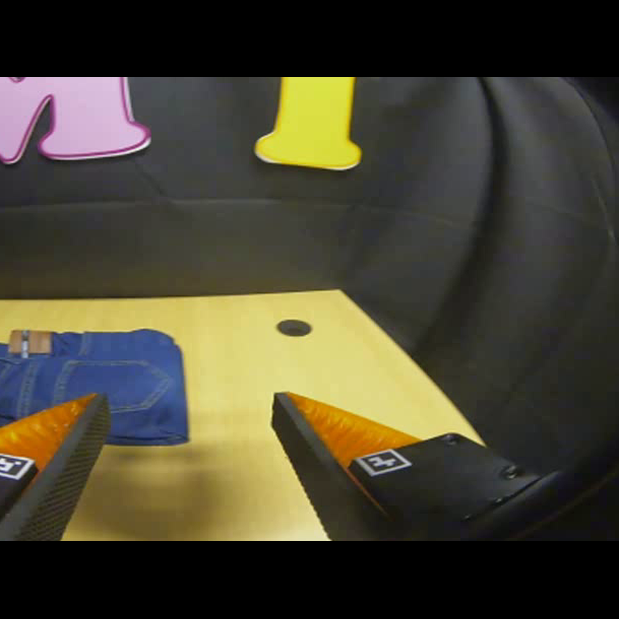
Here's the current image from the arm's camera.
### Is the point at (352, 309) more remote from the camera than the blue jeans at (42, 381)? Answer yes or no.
Yes.

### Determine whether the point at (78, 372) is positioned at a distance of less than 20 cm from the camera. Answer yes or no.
No.

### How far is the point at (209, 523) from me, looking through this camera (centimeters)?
About 22.1 cm.

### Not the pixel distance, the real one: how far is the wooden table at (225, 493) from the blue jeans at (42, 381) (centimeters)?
It comes to 26.0 cm.

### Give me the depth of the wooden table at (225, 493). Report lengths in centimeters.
About 25.5 cm.

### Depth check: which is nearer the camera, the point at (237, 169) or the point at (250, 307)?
The point at (237, 169) is closest.

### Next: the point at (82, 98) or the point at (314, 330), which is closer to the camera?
The nearer one is the point at (82, 98).

